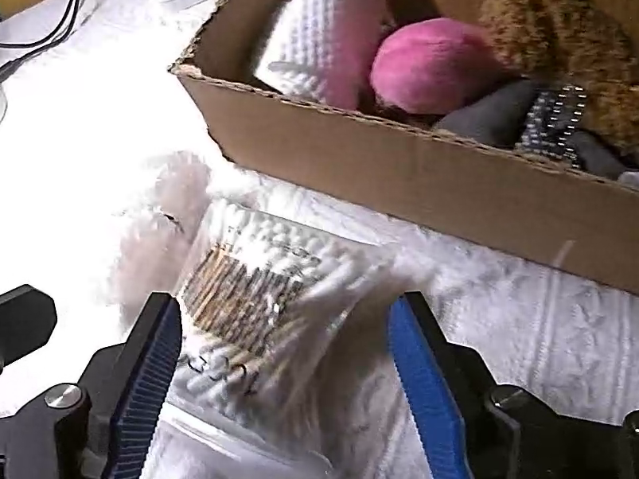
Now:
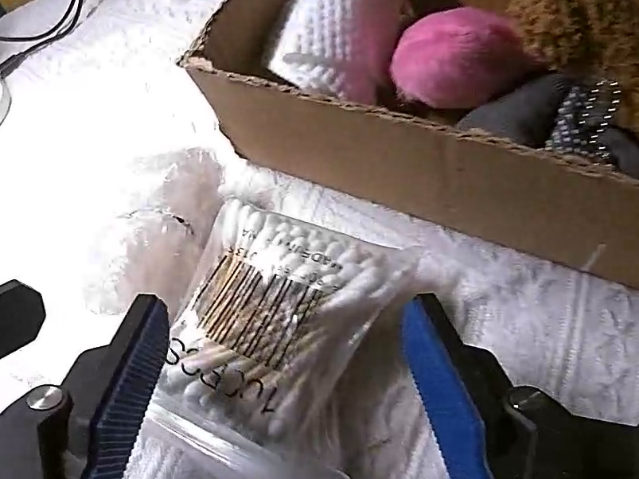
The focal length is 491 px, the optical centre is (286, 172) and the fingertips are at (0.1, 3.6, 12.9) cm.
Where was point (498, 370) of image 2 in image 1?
[483, 369]
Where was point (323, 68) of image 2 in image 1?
[306, 75]
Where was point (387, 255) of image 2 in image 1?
[365, 251]
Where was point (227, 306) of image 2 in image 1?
[213, 297]
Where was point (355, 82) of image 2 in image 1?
[336, 88]
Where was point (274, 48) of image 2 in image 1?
[259, 56]
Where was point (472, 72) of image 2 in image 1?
[446, 79]
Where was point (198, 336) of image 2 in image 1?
[186, 325]
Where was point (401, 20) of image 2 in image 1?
[382, 30]
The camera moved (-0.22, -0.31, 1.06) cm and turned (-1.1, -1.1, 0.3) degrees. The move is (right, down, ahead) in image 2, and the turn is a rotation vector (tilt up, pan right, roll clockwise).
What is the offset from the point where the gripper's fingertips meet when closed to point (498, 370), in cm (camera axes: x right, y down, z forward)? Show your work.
Same point in image 1: (483, 369)
Lens distortion: too large to triangulate
Estimated depth ≈ 8.6 cm
Right of the camera ≈ 4.3 cm
Down from the camera ≈ 4.0 cm
Offset = (right, down, depth) − fingertips = (4.3, 4.0, 8.6) − (0.1, 3.6, 12.9) = (4.2, 0.4, -4.3) cm
Between the fingers? maybe
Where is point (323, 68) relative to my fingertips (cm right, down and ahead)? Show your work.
Same point in image 1: (306, 75)
Lens distortion: small
Corrected for the turn = (306, 75) rotated by (1.1, 1.1, -0.3) degrees = (315, 65)
Shift in x = 315 − 323 = -8 px, too small to triangulate
Estimated depth ≈ 17.7 cm
Right of the camera = (x − centre x) × depth ÷ focal length = (323 − 286) × 17.7 ÷ 491 = 1.3 cm
Down from the camera = (y − centre y) × depth ÷ focal length = (68 − 172) × 17.7 ÷ 491 = -3.7 cm
Offset = (right, down, depth) − fingertips = (1.3, -3.7, 17.7) − (0.1, 3.6, 12.9) = (1.2, -7.3, 4.8) cm
Between the fingers? no
